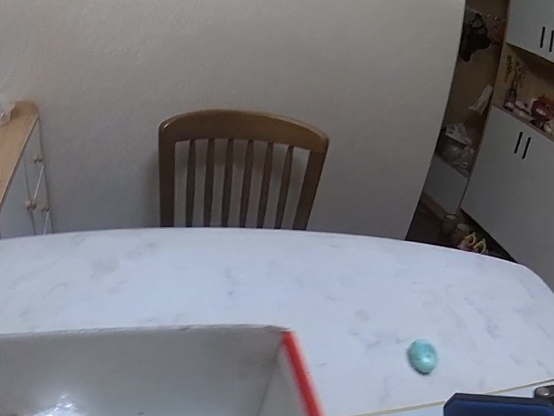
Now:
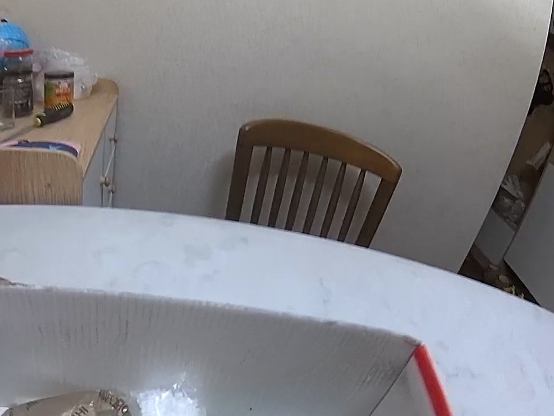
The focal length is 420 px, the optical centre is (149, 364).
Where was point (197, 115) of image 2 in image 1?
[119, 120]
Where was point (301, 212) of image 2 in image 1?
[235, 196]
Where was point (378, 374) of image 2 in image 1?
[254, 364]
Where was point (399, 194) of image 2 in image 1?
[332, 163]
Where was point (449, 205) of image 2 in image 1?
[388, 165]
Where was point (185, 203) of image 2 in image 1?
[121, 207]
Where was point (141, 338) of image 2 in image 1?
[22, 369]
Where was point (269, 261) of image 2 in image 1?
[175, 262]
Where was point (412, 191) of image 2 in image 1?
[347, 158]
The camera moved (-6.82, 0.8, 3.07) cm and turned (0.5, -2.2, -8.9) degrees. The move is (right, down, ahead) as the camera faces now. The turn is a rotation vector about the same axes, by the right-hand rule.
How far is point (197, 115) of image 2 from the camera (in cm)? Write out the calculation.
Match in image 1: (119, 120)
Lens distortion: too large to triangulate
Depth by eye ≈ 93.3 cm
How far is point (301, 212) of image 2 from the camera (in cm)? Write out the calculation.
Match in image 1: (235, 196)
Lens distortion: too large to triangulate
Depth by eye ≈ 104.0 cm
